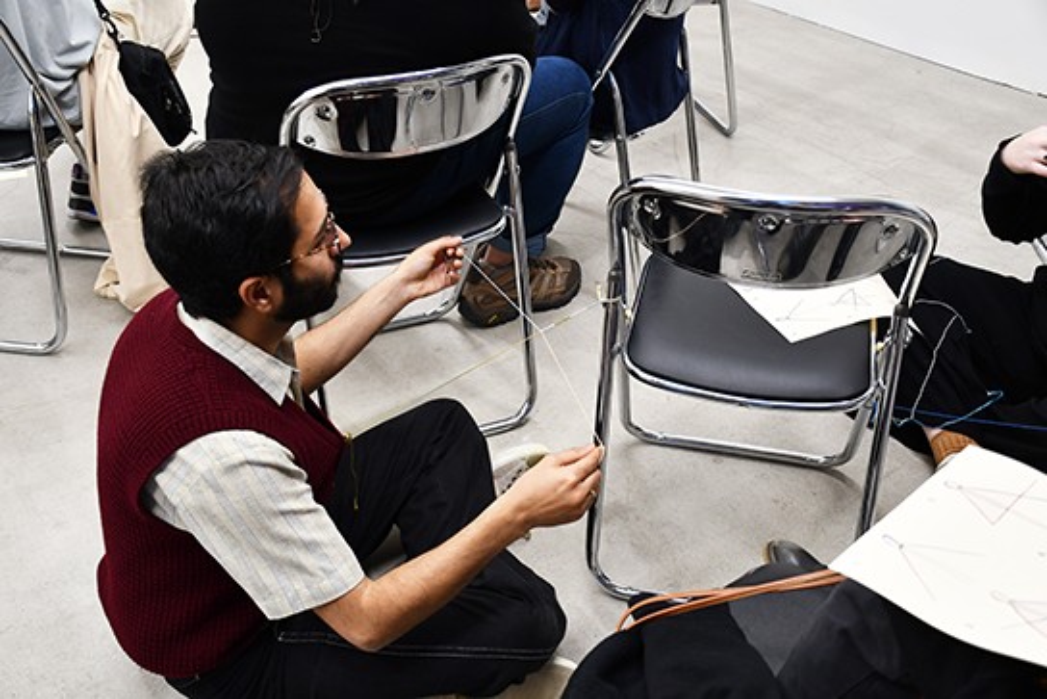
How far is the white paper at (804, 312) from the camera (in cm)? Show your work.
Opposite edges: (752, 308), (897, 299)
Physical span ≈ 21.7 cm
Span in pixels = sqrt((897 - 752)^2 + (308 - 299)^2) = 145 px
Focal length ≈ 1070 px
Depth = focal length * physical span / span in pixels = 1070 * 21.7 / 145 = 160.1 cm
